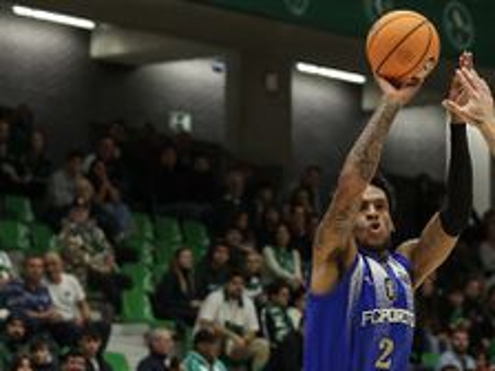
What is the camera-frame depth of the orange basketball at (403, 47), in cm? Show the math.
Edge pixels: (402, 9), (402, 85)
Real size across the line of sight ≈ 30.1 cm
Size in pixels = 85 − 9 = 76 px
Focal length ≈ 2020 px
Distance from the camera = focal length × real size ÷ size in pixels = 2020 × 30.1 ÷ 76 = 800.0 cm
